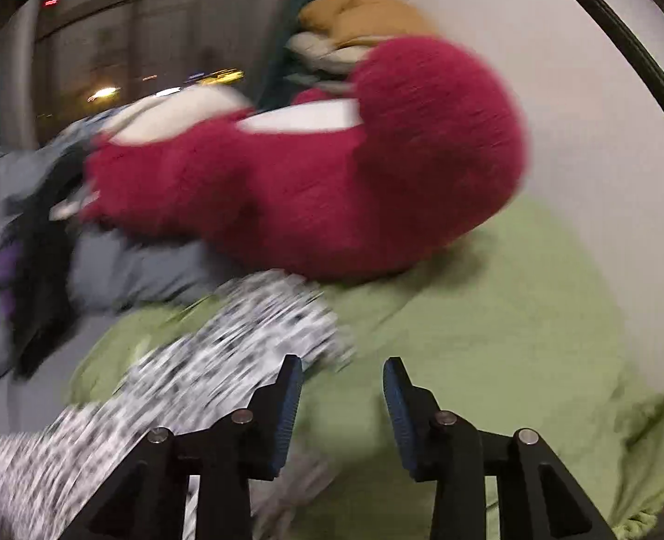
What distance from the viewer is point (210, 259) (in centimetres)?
38.4

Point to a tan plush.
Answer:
[363,17]

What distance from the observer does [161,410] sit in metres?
0.212

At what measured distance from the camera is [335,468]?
0.481ft

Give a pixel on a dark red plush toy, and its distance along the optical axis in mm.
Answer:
(335, 196), 238 mm

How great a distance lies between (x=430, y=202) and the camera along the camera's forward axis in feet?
0.660

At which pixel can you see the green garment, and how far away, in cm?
[498,335], 18.8 cm

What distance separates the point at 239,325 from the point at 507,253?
0.271m

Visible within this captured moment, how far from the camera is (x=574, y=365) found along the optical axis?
157 mm

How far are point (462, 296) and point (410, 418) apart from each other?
16.8 centimetres

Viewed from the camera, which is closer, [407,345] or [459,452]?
[459,452]

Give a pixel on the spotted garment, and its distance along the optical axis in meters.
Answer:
(224, 359), 0.227 meters

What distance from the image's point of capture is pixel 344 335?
0.212 metres

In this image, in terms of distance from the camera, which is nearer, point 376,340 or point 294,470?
point 294,470

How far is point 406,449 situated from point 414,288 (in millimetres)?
178

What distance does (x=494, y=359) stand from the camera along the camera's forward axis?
0.175 meters

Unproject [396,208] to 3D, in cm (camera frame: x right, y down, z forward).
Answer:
(5.1, -4.9, 21.9)

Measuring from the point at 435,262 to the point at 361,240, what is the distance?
77 millimetres

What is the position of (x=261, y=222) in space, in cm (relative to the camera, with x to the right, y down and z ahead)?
(-7.1, -4.8, 27.9)

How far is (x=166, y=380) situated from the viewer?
23.5 centimetres

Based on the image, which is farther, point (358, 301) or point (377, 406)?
point (358, 301)
